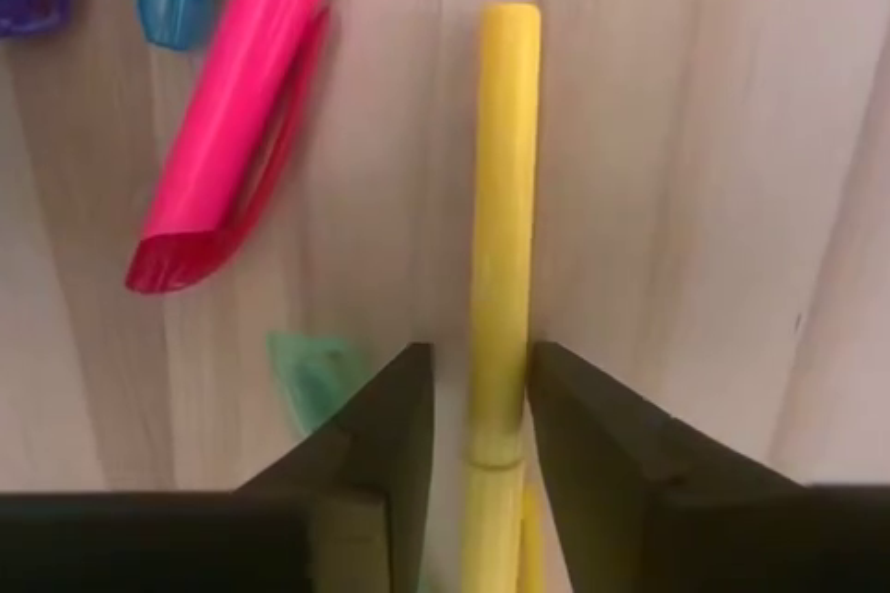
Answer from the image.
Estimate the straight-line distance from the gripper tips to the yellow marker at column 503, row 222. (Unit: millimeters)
Approx. 29mm
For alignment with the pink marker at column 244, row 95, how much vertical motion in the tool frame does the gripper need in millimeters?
48mm up
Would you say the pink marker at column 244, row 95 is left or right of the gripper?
Left
